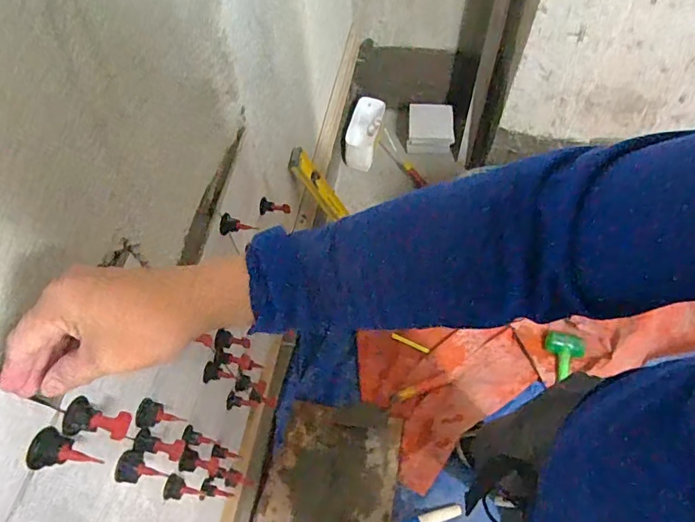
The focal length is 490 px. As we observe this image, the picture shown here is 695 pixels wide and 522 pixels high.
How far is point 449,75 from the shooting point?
1783 mm

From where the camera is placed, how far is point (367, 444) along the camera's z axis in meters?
1.313

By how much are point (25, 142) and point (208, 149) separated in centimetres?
31.3

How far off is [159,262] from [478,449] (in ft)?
3.496

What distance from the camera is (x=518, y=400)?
4.288 feet

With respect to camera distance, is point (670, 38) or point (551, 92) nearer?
point (670, 38)

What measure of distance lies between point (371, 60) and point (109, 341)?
157.7cm

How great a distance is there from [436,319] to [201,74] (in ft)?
1.451

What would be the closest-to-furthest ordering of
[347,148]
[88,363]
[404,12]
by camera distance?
1. [88,363]
2. [404,12]
3. [347,148]

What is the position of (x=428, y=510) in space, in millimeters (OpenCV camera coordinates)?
(207, 637, 1254)

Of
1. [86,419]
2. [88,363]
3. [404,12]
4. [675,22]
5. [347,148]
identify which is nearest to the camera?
[88,363]

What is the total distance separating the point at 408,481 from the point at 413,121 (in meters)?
1.195

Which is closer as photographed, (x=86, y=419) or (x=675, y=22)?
(x=86, y=419)

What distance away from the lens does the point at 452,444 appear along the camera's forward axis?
1305 millimetres

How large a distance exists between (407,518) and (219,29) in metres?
1.168

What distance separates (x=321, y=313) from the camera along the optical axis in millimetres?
341

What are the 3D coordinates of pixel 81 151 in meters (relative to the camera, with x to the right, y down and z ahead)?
(-0.219, -0.090, 0.403)

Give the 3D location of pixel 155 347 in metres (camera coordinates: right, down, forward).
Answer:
(-0.124, 0.055, 0.316)

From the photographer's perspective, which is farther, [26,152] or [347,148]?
[347,148]

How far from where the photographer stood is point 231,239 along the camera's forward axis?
0.706m

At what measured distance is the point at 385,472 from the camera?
1.288m

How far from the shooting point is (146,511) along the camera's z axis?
584 millimetres

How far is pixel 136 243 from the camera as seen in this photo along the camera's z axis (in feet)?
1.676
